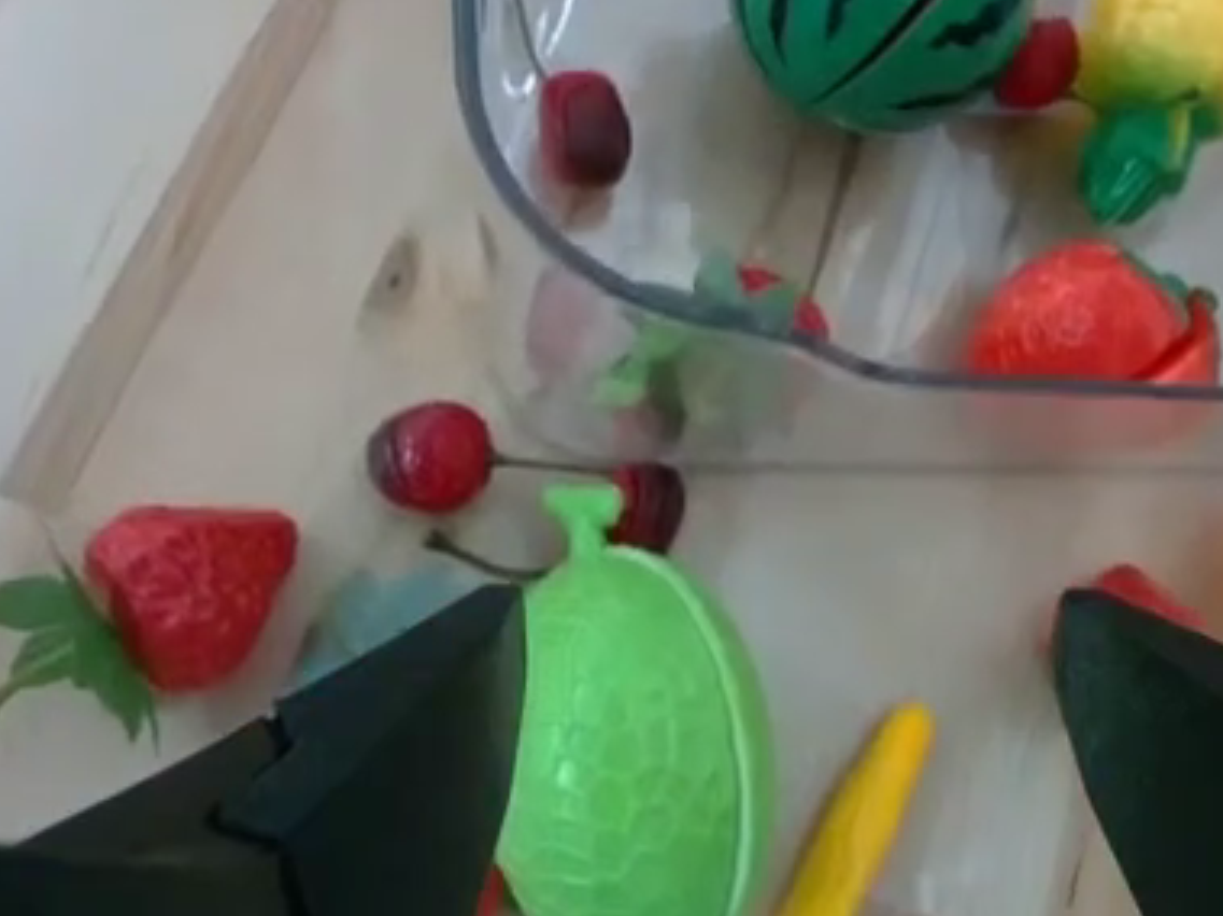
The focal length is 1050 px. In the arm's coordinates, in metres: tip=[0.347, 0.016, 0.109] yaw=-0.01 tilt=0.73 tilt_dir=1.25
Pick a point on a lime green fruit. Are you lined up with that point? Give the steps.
Lime green fruit: pixel (643, 772)
Going straight down, the gripper lands at: (660, 693)
Offset right in the picture: about -0.003 m
Offset up in the picture: about -0.012 m
Picture right, in the arm's axes = (cos(yaw), sin(yaw)) = (cos(-0.01), sin(-0.01)) = (1.000, -0.010)
Picture up, in the arm's axes = (-sin(yaw), cos(yaw)) = (0.010, 1.000)
Move = offset right * picture right + offset up * picture up = -0.003 * (1.000, -0.010) + (-0.012) * (0.010, 1.000) = (-0.003, -0.012) m
Goal = tip + move = (0.347, 0.016) + (-0.003, -0.012) = (0.344, 0.004) m
Length of the move = sqrt((-0.003)^2 + (-0.012)^2) = 0.012 m
Lined up (within 0.02 m)? 0.012 < 0.02, so yes
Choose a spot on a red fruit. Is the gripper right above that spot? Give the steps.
Red fruit: pixel (192, 566)
Going straight down, the gripper lands at: (660, 693)
Offset right in the picture: about -0.075 m
Offset up in the picture: about 0.019 m
Picture right, in the arm's axes = (cos(yaw), sin(yaw)) = (cos(-0.01), sin(-0.01)) = (1.000, -0.010)
Picture up, in the arm's axes = (-sin(yaw), cos(yaw)) = (0.010, 1.000)
Move = offset right * picture right + offset up * picture up = -0.075 * (1.000, -0.010) + 0.019 * (0.010, 1.000) = (-0.075, 0.020) m
Goal = tip + move = (0.347, 0.016) + (-0.075, 0.020) = (0.272, 0.036) m
Length of the move = sqrt((-0.075)^2 + 0.020^2) = 0.078 m
Lined up (within 0.02 m)? 0.078 >= 0.02, so no
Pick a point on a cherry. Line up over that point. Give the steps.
Cherry: pixel (585, 130)
Going straight down, the gripper lands at: (660, 693)
Offset right in the picture: about -0.014 m
Offset up in the picture: about 0.114 m
Picture right, in the arm's axes = (cos(yaw), sin(yaw)) = (cos(-0.01), sin(-0.01)) = (1.000, -0.010)
Picture up, in the arm's axes = (-sin(yaw), cos(yaw)) = (0.010, 1.000)
Move = offset right * picture right + offset up * picture up = -0.014 * (1.000, -0.010) + 0.114 * (0.010, 1.000) = (-0.013, 0.114) m
Goal = tip + move = (0.347, 0.016) + (-0.013, 0.114) = (0.334, 0.130) m
Length of the move = sqrt((-0.013)^2 + 0.114^2) = 0.115 m
Lined up to begin with (within 0.02 m)? 0.115 >= 0.02, so no
